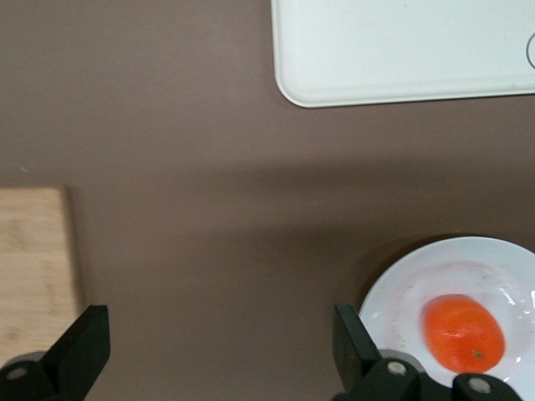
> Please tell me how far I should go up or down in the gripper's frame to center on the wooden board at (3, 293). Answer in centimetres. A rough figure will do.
Down: 11 centimetres.
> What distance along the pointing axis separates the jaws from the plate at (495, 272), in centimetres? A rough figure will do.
23 centimetres.
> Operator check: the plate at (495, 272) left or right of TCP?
Right.
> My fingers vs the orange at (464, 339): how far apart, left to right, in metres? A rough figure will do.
Right: 0.23 metres.
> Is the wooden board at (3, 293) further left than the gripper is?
Yes.
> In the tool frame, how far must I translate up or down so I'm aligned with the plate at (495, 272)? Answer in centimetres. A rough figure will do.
Down: 7 centimetres.
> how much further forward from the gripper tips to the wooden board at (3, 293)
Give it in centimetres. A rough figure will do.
27 centimetres.
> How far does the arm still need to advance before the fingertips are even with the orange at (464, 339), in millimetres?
202 millimetres.
